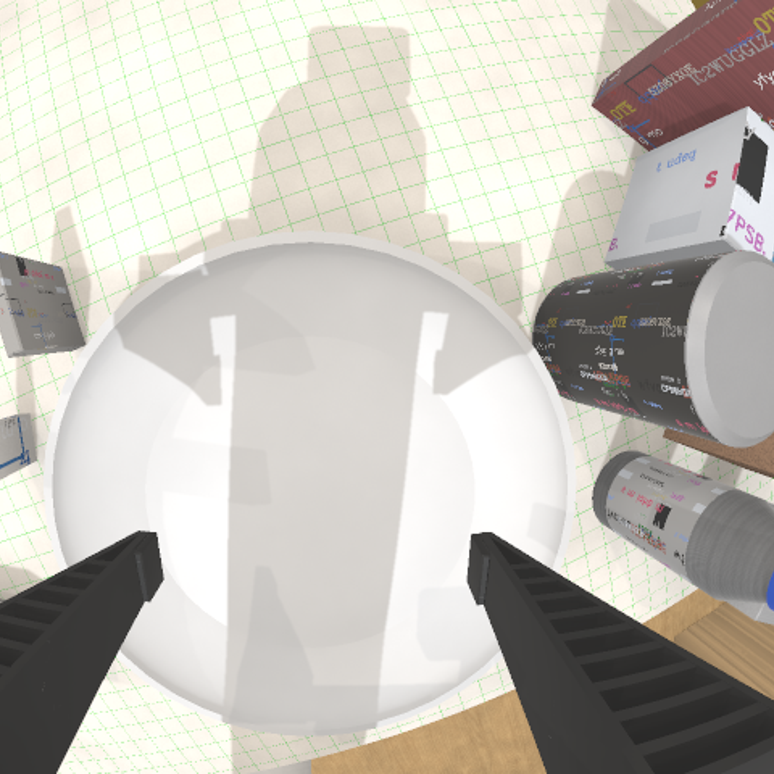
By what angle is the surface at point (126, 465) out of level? roughly 22°
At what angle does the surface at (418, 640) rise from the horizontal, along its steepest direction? roughly 23°
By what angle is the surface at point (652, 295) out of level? roughly 90°
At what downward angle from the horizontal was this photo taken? roughly 79°
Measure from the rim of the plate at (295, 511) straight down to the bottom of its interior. roughly 26 mm
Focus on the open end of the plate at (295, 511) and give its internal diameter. roughly 243 mm
